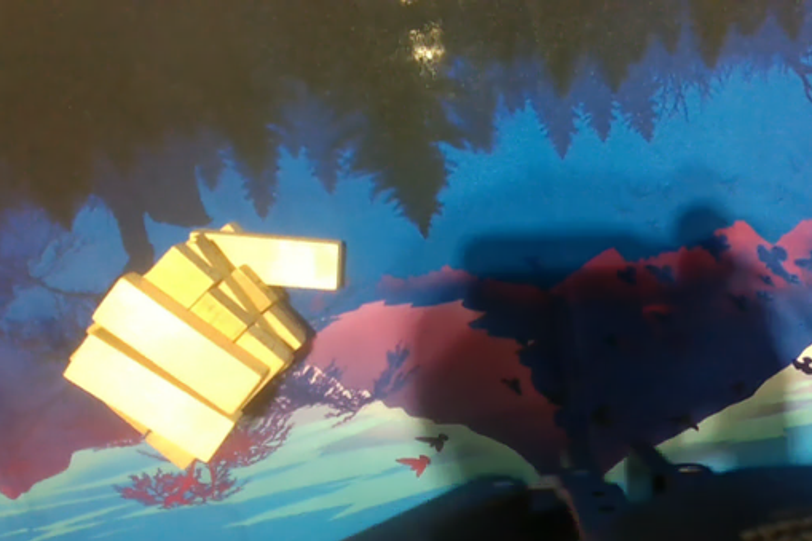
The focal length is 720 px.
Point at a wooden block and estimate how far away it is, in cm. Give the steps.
Position in the image: (110, 372)
Opposite edges: (78, 349), (219, 443)
Apparent span = sqrt((219 - 78)^2 + (443 - 349)^2) = 169 px
Actual span: about 7.5 cm
Distance = focal length * actual span / apparent span = 720 * 7.5 / 169 = 32.0 cm
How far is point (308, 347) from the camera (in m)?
0.422
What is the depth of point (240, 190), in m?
0.400
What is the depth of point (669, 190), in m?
0.411
